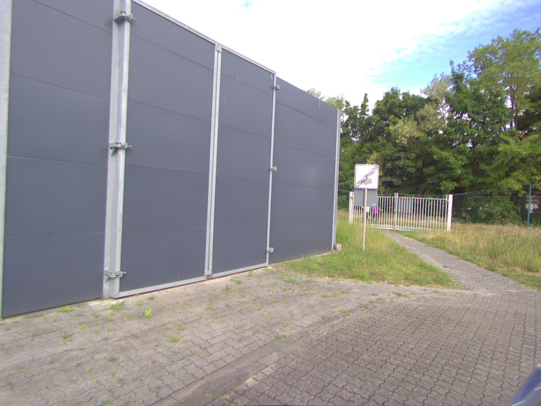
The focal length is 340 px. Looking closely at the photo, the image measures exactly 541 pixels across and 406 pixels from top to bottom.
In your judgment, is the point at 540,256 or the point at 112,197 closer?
the point at 112,197

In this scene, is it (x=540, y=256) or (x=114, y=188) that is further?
(x=540, y=256)

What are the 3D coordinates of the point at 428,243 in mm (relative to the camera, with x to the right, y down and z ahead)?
(5837, 1427, 12236)

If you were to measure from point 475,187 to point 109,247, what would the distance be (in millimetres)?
27455

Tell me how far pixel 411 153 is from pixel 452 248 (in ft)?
56.6

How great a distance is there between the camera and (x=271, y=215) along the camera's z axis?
685 centimetres

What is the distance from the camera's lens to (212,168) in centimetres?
540

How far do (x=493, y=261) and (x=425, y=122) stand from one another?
22730 millimetres

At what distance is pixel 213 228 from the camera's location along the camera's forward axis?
545 cm

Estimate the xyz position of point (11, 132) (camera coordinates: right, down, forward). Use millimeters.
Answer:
(-2655, -694, 3509)

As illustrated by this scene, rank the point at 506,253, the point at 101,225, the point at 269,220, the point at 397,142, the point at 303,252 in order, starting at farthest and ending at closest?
the point at 397,142 → the point at 506,253 → the point at 303,252 → the point at 269,220 → the point at 101,225

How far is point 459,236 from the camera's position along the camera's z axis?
1225 cm

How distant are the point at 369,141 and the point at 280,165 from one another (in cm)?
3430

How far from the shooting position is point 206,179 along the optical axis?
17.4 feet

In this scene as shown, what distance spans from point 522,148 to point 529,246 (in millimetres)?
15399

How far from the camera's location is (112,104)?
4249 mm

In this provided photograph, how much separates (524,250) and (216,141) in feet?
27.7

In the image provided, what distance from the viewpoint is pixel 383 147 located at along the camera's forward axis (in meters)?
28.8

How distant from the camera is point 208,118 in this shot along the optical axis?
17.2 ft

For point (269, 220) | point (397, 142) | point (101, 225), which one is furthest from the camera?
point (397, 142)

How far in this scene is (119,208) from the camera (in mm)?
4252

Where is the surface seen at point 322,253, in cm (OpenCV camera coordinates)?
(129, 121, 830)

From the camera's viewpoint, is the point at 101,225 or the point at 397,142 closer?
the point at 101,225
